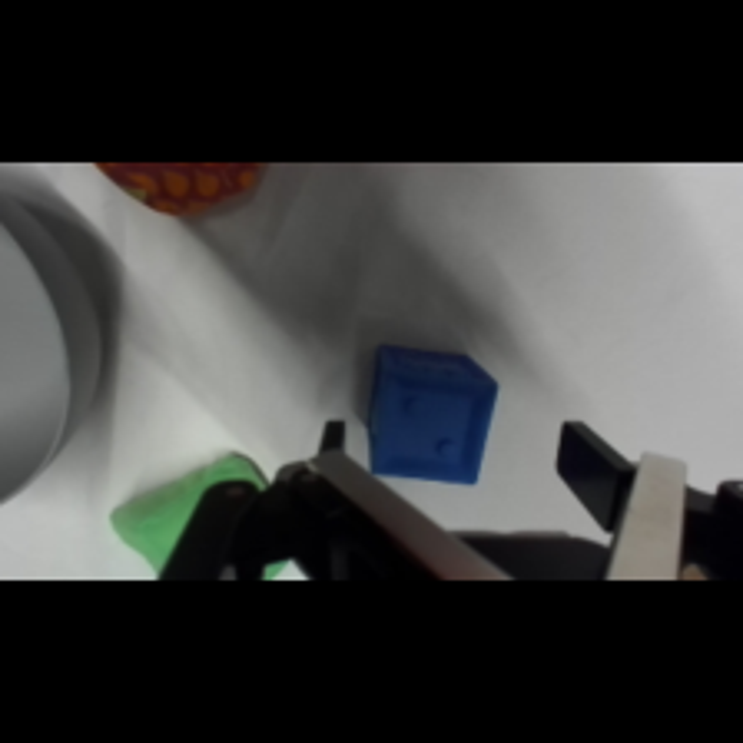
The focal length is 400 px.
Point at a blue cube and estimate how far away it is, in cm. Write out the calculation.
Pixel: (432, 412)
Edges: (374, 409), (489, 424)
Size in pixels = √((489 - 374)² + (424 - 409)²) = 116 px
Actual size ≈ 5.7 cm
Depth = focal length · actual size / size in pixels = 400 · 5.7 / 116 = 19.7 cm
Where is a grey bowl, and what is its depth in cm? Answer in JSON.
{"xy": [48, 296], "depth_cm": 16.0}
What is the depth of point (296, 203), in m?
0.207
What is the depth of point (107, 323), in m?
0.222
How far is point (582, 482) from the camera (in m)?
0.136
